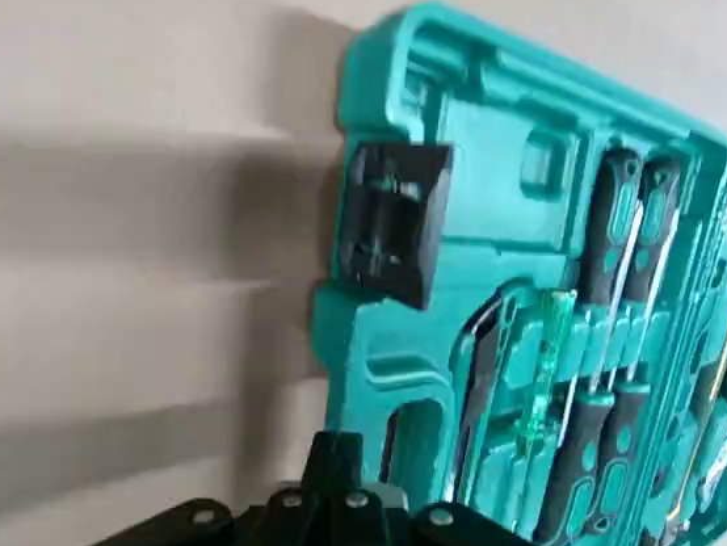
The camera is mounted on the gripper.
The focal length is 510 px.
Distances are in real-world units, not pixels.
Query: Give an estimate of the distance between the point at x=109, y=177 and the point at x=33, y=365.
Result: Straight line: 56 mm.
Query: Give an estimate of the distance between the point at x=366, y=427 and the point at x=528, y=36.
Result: Straight line: 181 mm.
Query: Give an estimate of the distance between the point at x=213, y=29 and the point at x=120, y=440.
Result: Straight line: 127 mm.
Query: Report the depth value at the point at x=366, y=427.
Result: The depth is 169 mm.
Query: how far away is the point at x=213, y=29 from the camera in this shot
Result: Estimated at 149 mm.
